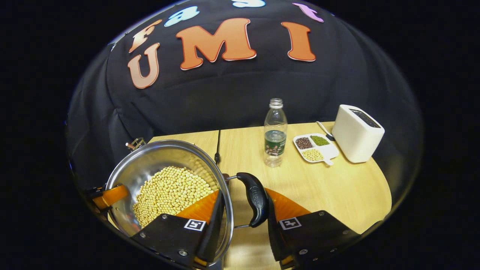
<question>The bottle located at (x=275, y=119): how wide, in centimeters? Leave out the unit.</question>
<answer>5.3</answer>
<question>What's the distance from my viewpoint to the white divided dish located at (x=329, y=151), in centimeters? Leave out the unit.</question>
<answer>33.5</answer>
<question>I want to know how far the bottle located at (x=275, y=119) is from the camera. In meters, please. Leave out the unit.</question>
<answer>0.250</answer>
